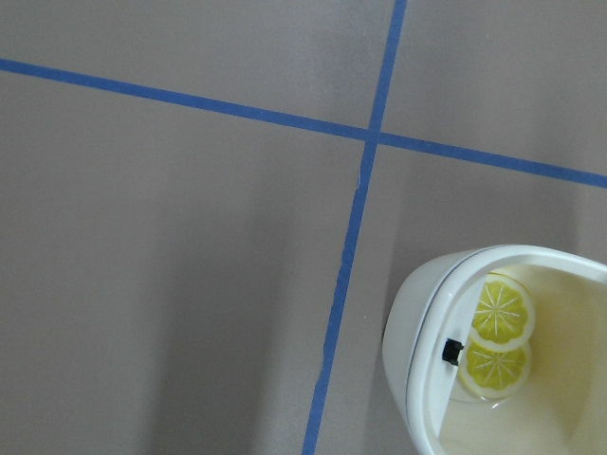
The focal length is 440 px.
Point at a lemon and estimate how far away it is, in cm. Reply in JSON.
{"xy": [505, 315], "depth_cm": 33.9}
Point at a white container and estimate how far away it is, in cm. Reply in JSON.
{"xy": [557, 416], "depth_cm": 31.4}
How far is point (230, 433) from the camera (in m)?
0.35
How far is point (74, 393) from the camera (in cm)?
36.0
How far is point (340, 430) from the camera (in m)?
0.35
